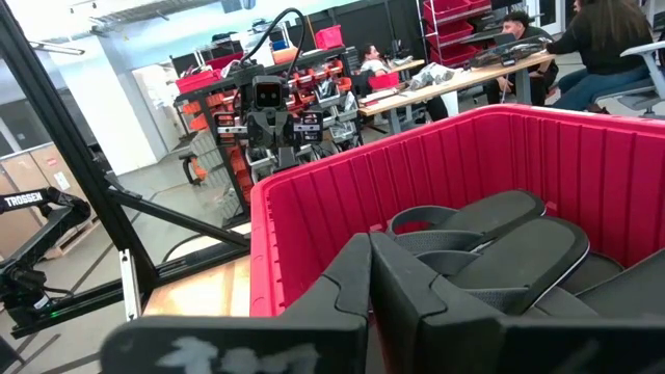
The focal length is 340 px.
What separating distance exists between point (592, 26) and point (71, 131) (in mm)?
2376

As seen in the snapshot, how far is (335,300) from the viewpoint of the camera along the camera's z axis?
0.202 feet

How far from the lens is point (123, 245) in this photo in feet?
2.203

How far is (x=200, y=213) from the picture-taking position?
3.103 metres

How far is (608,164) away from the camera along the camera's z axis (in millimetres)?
381

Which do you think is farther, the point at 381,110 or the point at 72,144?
the point at 381,110

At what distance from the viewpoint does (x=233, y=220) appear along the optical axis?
282.3cm

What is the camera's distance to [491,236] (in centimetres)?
39.1

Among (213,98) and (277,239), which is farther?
(213,98)

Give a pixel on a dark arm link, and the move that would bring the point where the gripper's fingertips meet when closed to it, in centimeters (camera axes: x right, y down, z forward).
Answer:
[28, 199], offset (-63.9, 0.5, 57.2)

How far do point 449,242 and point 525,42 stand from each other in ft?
8.550

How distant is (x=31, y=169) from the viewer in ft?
10.228

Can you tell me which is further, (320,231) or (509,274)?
(320,231)

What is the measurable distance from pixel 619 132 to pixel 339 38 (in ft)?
6.599

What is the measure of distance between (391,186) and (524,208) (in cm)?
18.5

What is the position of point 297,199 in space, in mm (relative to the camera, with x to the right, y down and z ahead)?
(-54, 17, 503)

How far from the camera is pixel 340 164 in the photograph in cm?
50.0

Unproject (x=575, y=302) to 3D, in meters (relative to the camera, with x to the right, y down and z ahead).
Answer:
(0.199, 0.094, 0.273)
